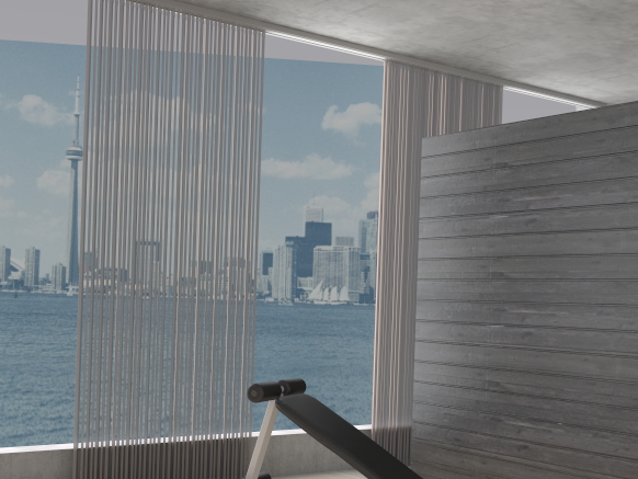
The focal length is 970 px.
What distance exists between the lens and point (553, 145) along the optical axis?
17.0 feet

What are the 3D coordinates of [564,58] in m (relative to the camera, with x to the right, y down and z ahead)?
(1.62, -1.19, 6.45)

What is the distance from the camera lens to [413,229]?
6624 millimetres

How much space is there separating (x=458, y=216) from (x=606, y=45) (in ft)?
4.87

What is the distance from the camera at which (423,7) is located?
5.50 m

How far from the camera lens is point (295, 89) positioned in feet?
117

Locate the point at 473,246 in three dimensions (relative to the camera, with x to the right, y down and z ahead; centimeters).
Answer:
(90, 4, 564)

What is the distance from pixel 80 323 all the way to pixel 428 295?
6.75 ft

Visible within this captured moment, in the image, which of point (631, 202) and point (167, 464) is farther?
point (167, 464)

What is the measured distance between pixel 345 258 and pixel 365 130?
15.4 feet

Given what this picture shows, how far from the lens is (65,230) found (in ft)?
114

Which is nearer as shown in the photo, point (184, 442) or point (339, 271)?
point (184, 442)

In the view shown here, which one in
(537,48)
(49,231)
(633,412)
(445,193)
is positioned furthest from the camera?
(49,231)

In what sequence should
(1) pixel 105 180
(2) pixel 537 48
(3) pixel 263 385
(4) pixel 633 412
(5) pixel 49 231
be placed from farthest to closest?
(5) pixel 49 231
(2) pixel 537 48
(1) pixel 105 180
(4) pixel 633 412
(3) pixel 263 385

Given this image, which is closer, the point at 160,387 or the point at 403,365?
the point at 160,387

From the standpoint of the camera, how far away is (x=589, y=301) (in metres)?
4.90

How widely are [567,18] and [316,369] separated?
30131 millimetres

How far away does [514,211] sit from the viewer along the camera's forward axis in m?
5.38

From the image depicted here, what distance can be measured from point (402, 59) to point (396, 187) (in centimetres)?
85

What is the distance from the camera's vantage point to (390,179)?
652 centimetres

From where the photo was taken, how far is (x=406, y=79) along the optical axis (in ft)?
21.7

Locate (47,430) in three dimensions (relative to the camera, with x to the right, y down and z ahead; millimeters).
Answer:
(-9468, 6679, 34150)

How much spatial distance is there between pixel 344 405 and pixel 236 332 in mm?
29804
